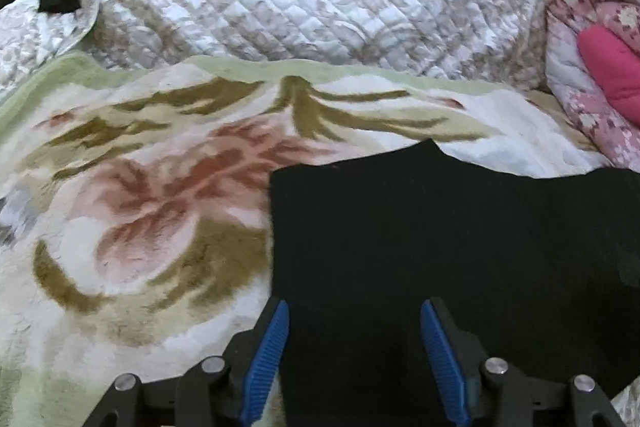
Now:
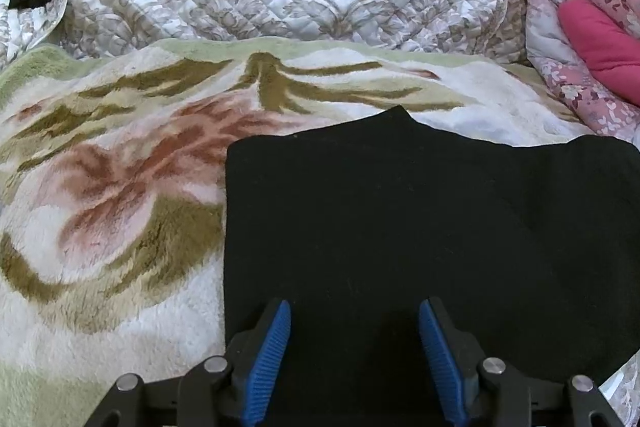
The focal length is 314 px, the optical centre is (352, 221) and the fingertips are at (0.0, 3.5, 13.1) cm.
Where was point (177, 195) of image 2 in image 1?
[221, 218]
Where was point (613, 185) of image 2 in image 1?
[627, 217]
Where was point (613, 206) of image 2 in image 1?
[627, 237]
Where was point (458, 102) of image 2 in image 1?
[483, 133]
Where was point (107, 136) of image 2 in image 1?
[143, 152]
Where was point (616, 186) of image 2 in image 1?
[630, 217]
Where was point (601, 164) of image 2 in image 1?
[615, 196]
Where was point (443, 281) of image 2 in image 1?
[460, 299]
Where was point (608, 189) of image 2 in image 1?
[623, 220]
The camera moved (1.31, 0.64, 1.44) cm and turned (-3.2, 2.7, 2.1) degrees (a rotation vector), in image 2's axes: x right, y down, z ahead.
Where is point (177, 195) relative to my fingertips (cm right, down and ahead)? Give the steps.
Match in image 1: (221, 218)
Lens distortion: too large to triangulate
Estimated depth: about 16.7 cm
Right of the camera: about -10.5 cm
Down from the camera: about -1.6 cm
Offset = (right, down, depth) - fingertips = (-10.5, -1.6, 16.7) - (0.0, 3.5, 13.1) = (-10.5, -5.1, 3.6) cm
Between the fingers? no
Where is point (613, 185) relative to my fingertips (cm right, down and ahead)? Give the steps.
Match in image 1: (627, 217)
Lens distortion: too large to triangulate
Estimated depth: about 20.4 cm
Right of the camera: about 23.0 cm
Down from the camera: about -3.2 cm
Offset = (right, down, depth) - fingertips = (23.0, -3.2, 20.4) - (0.0, 3.5, 13.1) = (23.0, -6.7, 7.3) cm
Between the fingers? no
